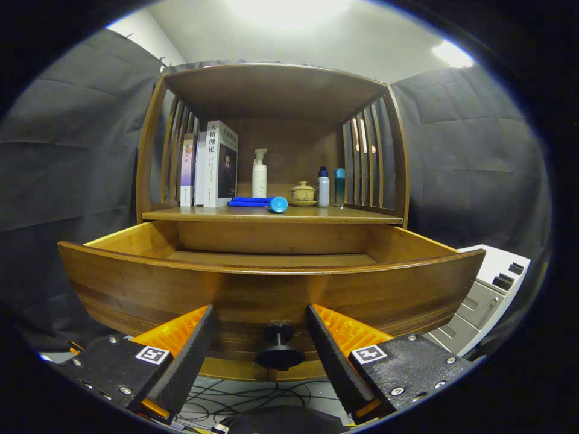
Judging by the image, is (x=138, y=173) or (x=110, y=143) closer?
(x=138, y=173)

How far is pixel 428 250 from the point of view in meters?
0.26

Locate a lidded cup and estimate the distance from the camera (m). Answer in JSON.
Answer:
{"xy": [303, 193], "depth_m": 0.571}

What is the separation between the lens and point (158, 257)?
33.5 centimetres

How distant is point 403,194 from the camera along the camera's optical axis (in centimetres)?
37.1

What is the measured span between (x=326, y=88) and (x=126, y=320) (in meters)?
0.65

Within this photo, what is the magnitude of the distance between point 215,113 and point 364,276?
69.6 centimetres

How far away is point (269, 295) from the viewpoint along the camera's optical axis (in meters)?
0.14

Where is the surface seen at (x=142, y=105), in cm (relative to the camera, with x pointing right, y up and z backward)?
(-82.5, 79.0, -73.6)

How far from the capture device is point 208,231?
1.453ft

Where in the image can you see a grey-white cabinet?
[491,289]

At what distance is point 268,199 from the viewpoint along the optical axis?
0.53m

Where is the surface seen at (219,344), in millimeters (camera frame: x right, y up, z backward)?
(-60, -137, -139)

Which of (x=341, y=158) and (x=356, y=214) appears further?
(x=341, y=158)

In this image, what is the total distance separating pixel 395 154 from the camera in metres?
0.38

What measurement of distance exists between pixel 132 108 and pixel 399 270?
1.33m

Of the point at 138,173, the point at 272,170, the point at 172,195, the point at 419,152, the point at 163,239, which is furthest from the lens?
the point at 419,152

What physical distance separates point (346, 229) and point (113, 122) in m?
1.18

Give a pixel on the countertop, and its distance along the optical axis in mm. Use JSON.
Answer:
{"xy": [352, 215], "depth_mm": 386}

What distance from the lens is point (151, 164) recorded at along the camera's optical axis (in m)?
0.31

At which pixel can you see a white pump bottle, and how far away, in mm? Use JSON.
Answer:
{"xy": [260, 175], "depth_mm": 567}
